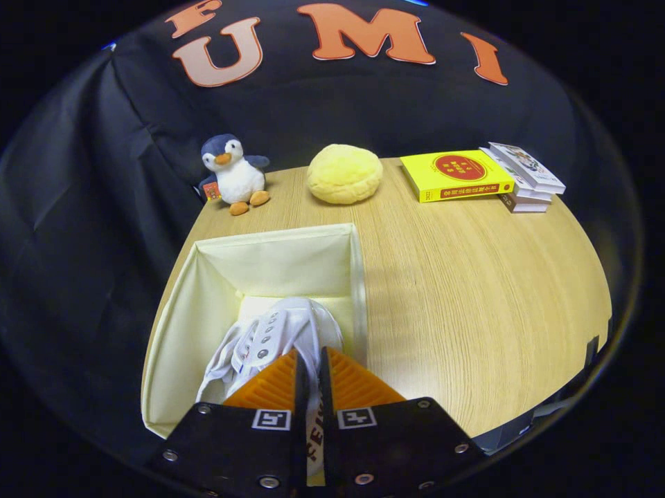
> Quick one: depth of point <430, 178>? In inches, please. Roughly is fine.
Roughly 18in.
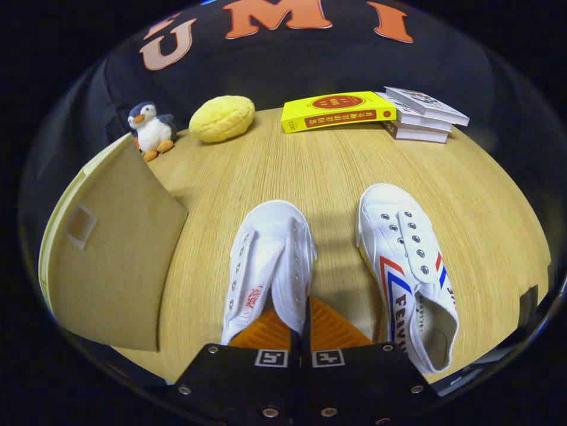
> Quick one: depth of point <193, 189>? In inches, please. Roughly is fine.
Roughly 13in.
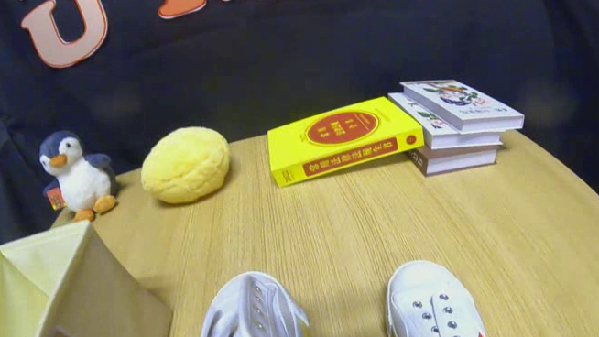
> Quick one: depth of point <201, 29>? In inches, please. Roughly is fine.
Roughly 24in.
